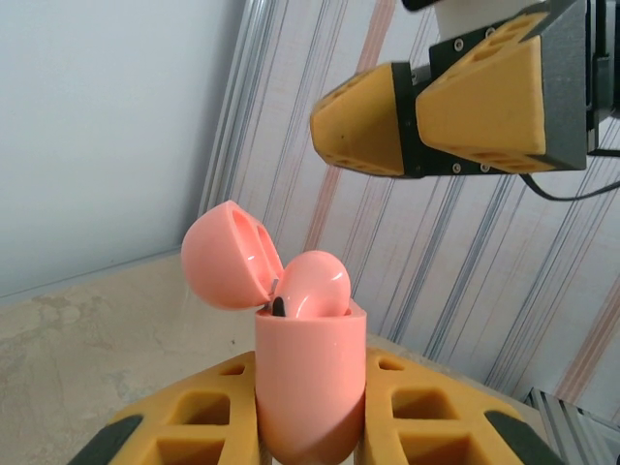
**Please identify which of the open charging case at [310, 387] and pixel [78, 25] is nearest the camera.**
The open charging case at [310, 387]

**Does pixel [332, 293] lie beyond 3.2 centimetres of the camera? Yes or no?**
Yes

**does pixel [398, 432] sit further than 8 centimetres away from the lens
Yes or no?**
No

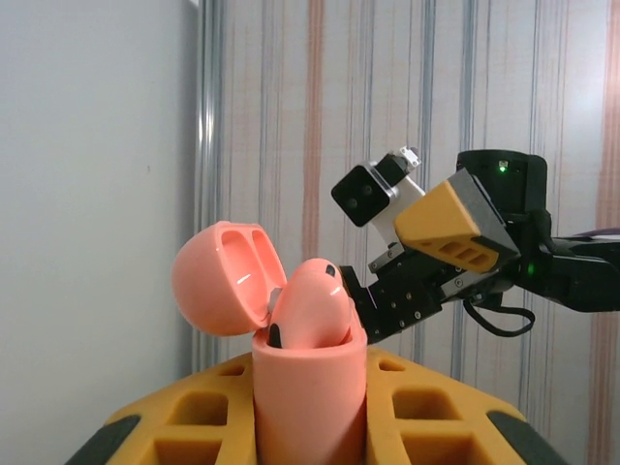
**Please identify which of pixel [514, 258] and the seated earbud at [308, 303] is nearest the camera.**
The seated earbud at [308, 303]

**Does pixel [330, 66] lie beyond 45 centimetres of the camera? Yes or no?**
Yes

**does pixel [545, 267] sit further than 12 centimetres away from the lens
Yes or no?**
Yes

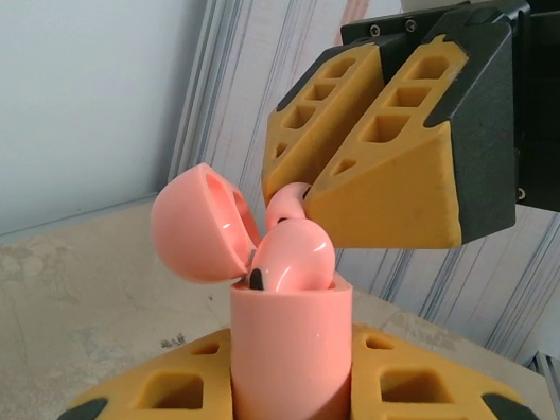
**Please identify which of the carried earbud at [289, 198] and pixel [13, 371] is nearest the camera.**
The carried earbud at [289, 198]

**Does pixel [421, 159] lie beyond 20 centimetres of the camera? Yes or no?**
No

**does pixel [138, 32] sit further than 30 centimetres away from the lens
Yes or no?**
Yes

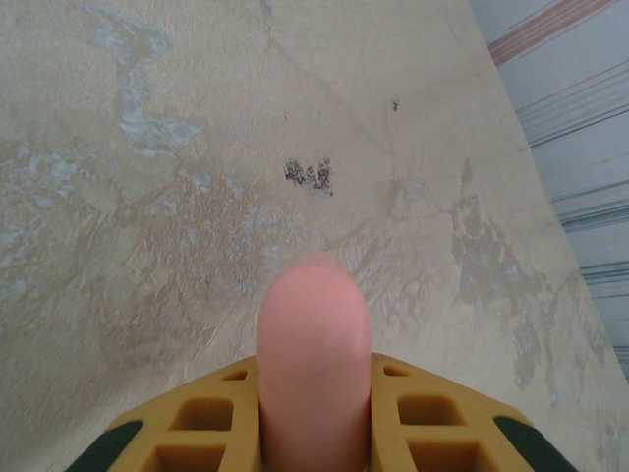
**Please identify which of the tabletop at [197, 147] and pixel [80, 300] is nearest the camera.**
Pixel [80, 300]

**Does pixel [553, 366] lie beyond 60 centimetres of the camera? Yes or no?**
No

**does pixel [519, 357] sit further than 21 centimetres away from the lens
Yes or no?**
Yes

